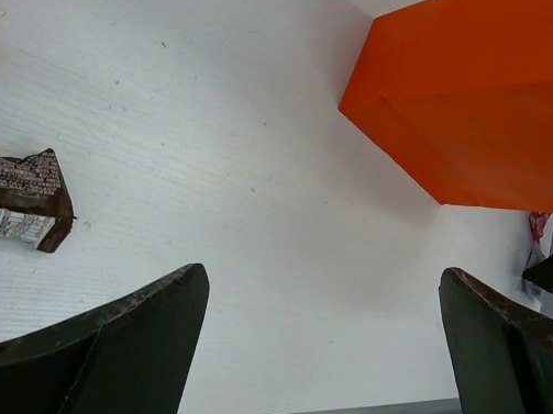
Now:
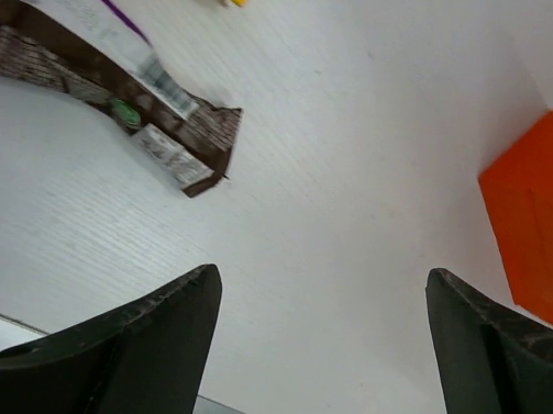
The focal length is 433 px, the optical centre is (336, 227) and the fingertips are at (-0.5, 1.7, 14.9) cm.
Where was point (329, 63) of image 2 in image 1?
[124, 69]
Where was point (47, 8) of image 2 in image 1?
out of view
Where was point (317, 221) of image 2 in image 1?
[198, 217]
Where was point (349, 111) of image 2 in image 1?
[171, 104]
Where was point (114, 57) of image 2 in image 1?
out of view
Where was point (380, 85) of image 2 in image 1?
[189, 67]
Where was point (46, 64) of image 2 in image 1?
out of view
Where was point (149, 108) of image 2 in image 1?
out of view
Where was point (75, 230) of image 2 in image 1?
out of view
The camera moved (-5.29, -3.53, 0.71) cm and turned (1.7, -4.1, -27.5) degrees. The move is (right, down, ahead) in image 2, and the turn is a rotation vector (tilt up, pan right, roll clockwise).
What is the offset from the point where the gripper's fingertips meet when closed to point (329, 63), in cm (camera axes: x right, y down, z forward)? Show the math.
In image 1: (124, 69)
Lens distortion: small
Without the rotation = (124, 69) rotated by (-1.7, 4.1, 27.5) degrees = (252, 17)
Parallax in x = 252 - 329 = -77 px
Pixels from centre = 252 - 336 = -84 px
Depth = (focal length · move right - pixels from centre · move ahead) / parallax = (433 · (-5.29) - (-84) · 0.71) / (-77) = (-2290.57 - (-59.64)) / (-77) = -2230.93 / (-77) = 29.0 cm
Right of the camera = (x - centre x) · depth / focal length = (329 - 336) · 29.0 / 433 = -0.5 cm
Down from the camera = (y - centre y) · depth / focal length = (63 - 227) · 29.0 / 433 = -11.0 cm
From the fingertips = (right, down, depth) - fingertips = (-0.5, -11.0, 29.0) - (-0.5, 1.7, 14.9) = (0.0, -12.7, 14.1) cm
Is that point where the fingertips would close? no
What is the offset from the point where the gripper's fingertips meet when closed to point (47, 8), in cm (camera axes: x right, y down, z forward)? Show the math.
In image 1: out of view, so can't triangulate
Depth by eye ≈ 18.1 cm
Right of the camera ≈ -12.3 cm
Down from the camera ≈ -9.3 cm
From the fingertips = (right, down, depth) - fingertips = (-12.3, -9.3, 18.1) - (-0.5, 1.7, 14.9) = (-11.8, -11.0, 3.2) cm
Is that point where the fingertips would close? no
